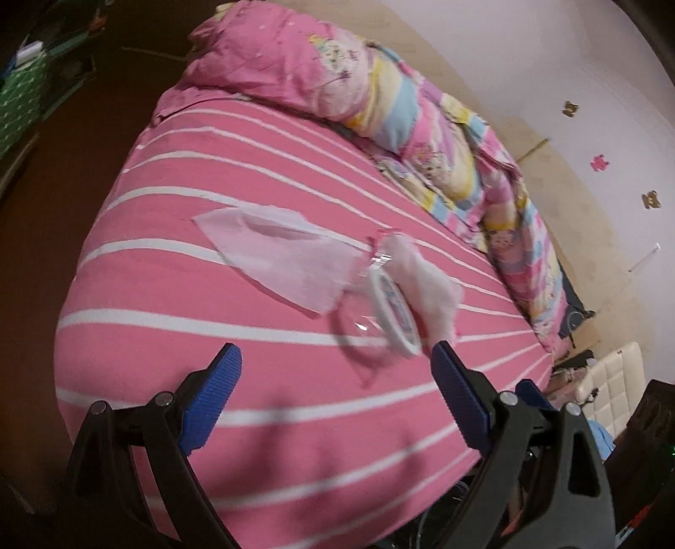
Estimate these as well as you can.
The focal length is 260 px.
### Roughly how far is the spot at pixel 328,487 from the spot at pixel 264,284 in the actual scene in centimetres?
18.6 cm

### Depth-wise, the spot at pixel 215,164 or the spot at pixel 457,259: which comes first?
the spot at pixel 215,164

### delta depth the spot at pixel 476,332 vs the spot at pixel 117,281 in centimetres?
32.1 cm

